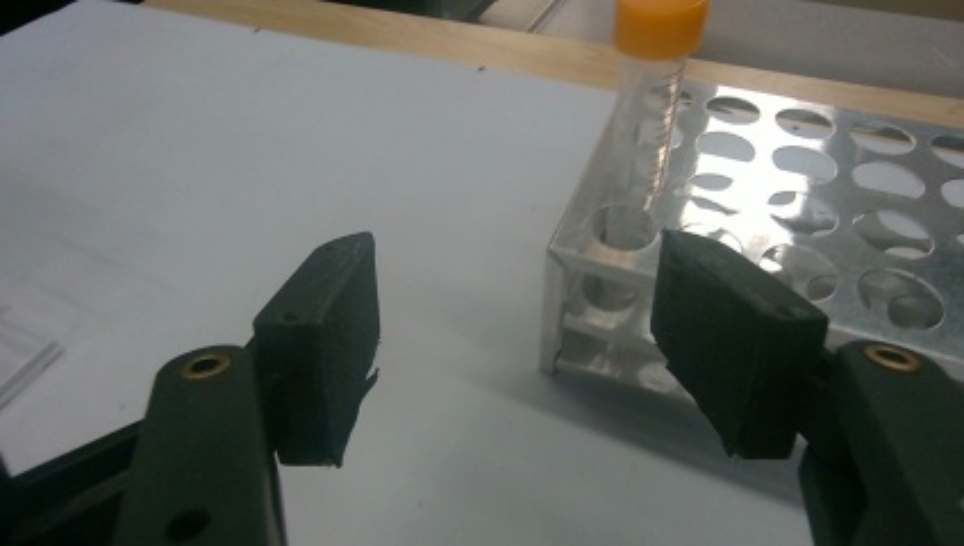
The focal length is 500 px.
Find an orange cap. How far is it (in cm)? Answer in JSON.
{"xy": [658, 32], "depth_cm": 11.2}
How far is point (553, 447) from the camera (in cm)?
17.6
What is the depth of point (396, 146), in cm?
29.2
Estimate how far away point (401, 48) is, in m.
0.408
